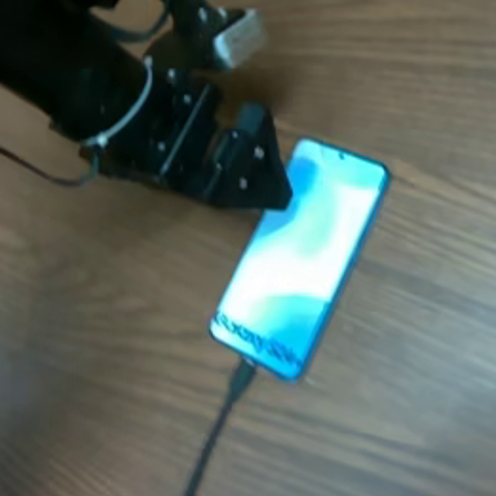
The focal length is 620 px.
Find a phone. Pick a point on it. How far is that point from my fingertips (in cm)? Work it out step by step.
Where the fingertips would meet: pixel (285, 390), depth ~ 9.5 cm
Phone: pixel (286, 284), depth ~ 42.2 cm
Ahead = object depth - fingertip depth = 42.2 - 9.5 = 32.7 cm
Right of the fingertips ~ 0.0 cm
Down from the fingertips ~ 4.7 cm
Distance = sqrt(ahead**2 + right**2 + down**2) = sqrt(32.7**2 + 0.0**2 + 4.7**2) = 33.0 cm
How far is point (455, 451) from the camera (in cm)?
36.2
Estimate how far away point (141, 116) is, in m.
0.347
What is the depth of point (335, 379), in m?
0.398
